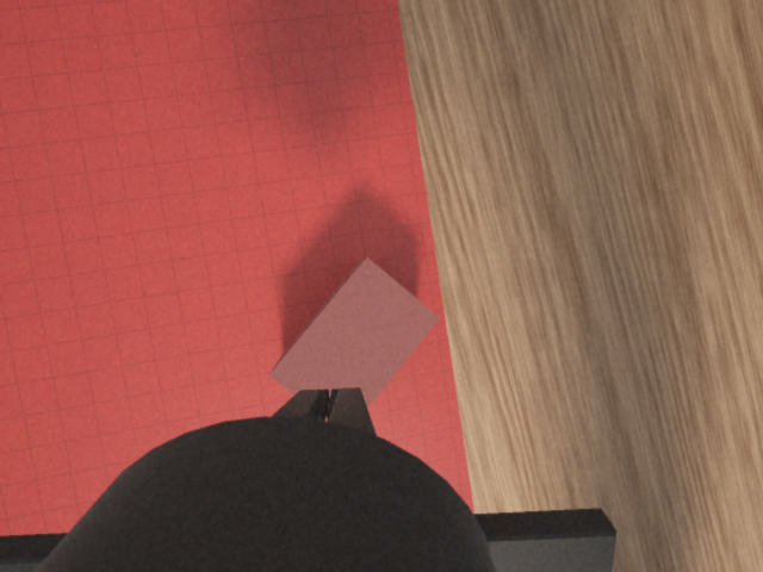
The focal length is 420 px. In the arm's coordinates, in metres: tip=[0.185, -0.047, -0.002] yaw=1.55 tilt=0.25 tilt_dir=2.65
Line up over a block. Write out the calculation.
Block: pixel (357, 336)
Where the gripper would land: (331, 354)
Offset right in the image ≈ 0.013 m
Offset up in the image ≈ 0.007 m
Image right, in the arm's axes = (cos(yaw), sin(yaw)) = (cos(1.55), sin(1.55)) = (0.021, 1.000)
Image up, in the arm's axes = (-sin(yaw), cos(yaw)) = (-1.000, 0.021)
Move = offset right × image right + offset up × image up = 0.013 × (0.021, 1.000) + 0.007 × (-1.000, 0.021) = (-0.007, 0.013) m
New position = tip + move = (0.185, -0.047) + (-0.007, 0.013) = (0.178, -0.034) m
Length of the move = √((-0.007)² + 0.013²) = 0.015 m
Lined up already (within 0.02 m)? 0.015 < 0.02, so yes
